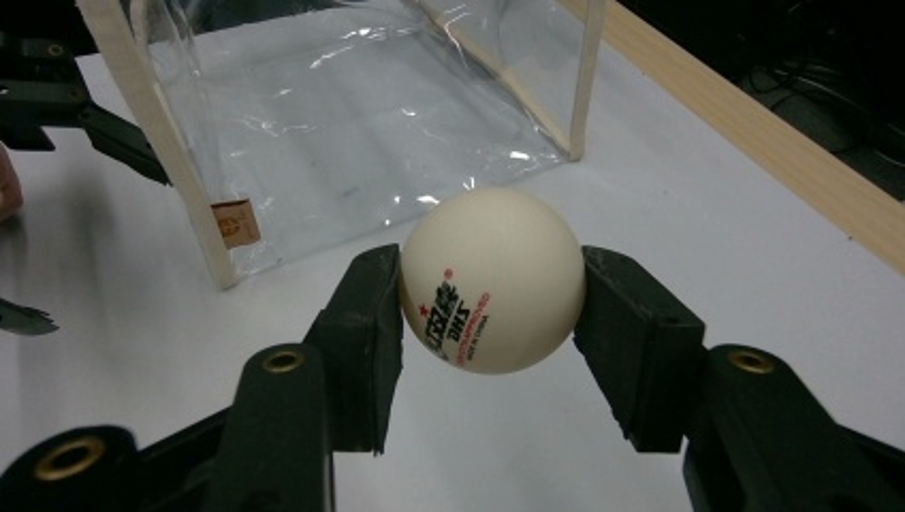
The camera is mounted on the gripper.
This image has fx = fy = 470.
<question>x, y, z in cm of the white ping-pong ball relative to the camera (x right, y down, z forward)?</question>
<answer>[0.6, 0.4, 7.1]</answer>
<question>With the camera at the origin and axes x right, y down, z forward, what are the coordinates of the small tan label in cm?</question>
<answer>[-10.8, -1.6, 22.6]</answer>
